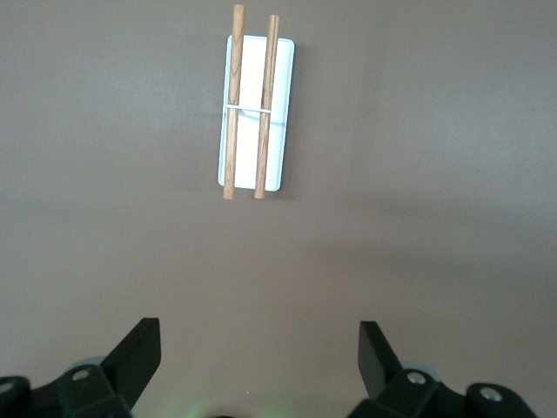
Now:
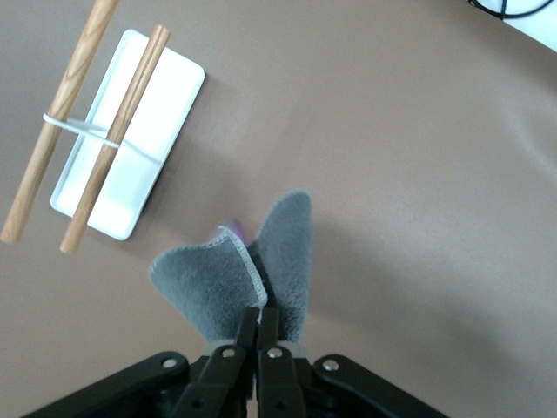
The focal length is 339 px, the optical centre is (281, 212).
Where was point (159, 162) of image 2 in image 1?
[283, 123]
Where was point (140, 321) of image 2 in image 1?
[308, 247]
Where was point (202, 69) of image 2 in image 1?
[291, 41]
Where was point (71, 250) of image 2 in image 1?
[263, 195]
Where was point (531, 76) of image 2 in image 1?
out of view
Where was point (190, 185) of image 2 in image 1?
[310, 132]
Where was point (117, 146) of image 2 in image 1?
[270, 111]
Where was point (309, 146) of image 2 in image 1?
[388, 67]
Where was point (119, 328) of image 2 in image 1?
[295, 257]
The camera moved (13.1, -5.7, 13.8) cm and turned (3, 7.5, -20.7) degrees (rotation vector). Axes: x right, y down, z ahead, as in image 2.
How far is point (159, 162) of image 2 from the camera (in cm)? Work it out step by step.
Same point in image 1: (283, 123)
Lens distortion: small
Without the rotation = (283, 123) rotated by (-3, -7.5, 20.7) degrees = (268, 140)
Shift in x = 268 - 159 = 109 px
Pixels from centre = 268 - 281 = -13 px
Depth = (focal length × move right - pixels from centre × move ahead) / shift = (339 × 13.1 - (-13) × 13.8) / 109 = (4440.9 - (-179.4)) / 109 = 4620.3 / 109 = 42.4 cm
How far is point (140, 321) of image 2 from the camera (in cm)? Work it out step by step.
Same point in image 1: (308, 247)
Lens distortion: small
Without the rotation = (308, 247) rotated by (-3, -7.5, 20.7) degrees = (247, 264)
Shift in x = 247 - 140 = 107 px
Pixels from centre = 247 - 281 = -34 px
Depth = (focal length × move right - pixels from centre × move ahead) / shift = (339 × 13.1 - (-34) × 13.8) / 107 = (4440.9 - (-469.2)) / 107 = 4910.1 / 107 = 45.9 cm
